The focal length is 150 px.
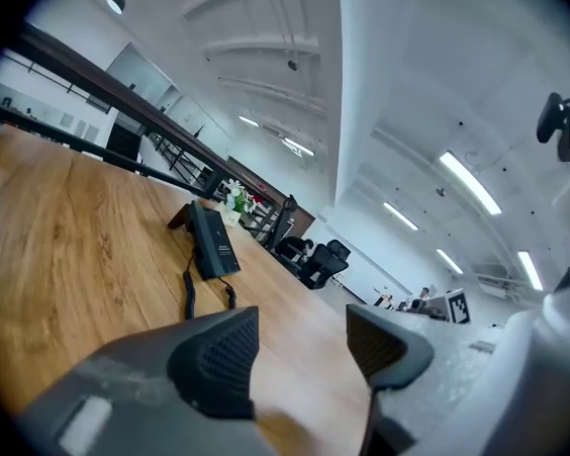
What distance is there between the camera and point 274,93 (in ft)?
11.394

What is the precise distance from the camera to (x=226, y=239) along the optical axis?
41.3 cm

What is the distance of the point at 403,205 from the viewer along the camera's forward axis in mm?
4074

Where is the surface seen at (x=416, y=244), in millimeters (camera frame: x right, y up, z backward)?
(4661, -582, -4305)

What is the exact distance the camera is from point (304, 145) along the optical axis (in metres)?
4.837

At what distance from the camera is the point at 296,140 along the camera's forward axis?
493.1cm

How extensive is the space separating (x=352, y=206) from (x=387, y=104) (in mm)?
3445

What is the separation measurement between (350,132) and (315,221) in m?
3.476

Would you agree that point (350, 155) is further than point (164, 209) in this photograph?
Yes

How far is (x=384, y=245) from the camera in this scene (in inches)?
180.66

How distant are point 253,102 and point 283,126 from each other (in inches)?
57.32

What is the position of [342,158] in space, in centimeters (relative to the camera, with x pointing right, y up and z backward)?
(95.9, 119.8, -235.9)

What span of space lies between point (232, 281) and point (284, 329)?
175 mm

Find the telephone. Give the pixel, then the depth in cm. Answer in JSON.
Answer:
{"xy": [212, 242], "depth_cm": 35.5}

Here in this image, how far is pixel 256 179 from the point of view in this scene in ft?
17.983

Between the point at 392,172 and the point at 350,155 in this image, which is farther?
the point at 392,172

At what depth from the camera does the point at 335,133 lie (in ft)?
5.701

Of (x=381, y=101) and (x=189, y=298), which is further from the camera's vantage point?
(x=381, y=101)
